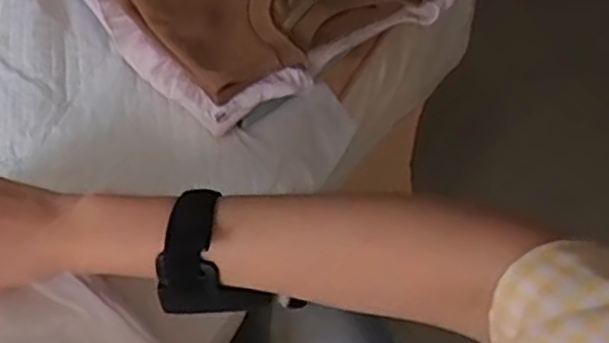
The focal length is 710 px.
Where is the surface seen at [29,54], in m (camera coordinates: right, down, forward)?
(-0.233, -0.099, 0.566)

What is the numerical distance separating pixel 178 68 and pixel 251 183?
0.110 metres

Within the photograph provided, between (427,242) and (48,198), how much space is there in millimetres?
234

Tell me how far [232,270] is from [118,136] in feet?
0.662

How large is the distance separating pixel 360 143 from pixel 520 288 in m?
0.466

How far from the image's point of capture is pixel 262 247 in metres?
0.378

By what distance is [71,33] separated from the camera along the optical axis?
1.948 ft

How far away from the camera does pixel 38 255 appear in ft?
1.319

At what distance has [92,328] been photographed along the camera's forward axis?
0.459 m

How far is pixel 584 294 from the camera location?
30.7cm

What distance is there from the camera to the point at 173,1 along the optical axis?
0.569 m

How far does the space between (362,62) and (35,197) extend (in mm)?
368

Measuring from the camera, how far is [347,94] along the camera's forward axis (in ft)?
2.275

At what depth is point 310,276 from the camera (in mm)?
377

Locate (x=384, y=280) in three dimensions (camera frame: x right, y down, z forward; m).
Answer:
(0.037, 0.052, 0.364)

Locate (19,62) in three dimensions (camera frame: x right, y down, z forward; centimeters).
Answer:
(-23.9, -9.2, 56.0)

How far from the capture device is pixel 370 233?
14.00 inches

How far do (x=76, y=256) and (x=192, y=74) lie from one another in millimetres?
183
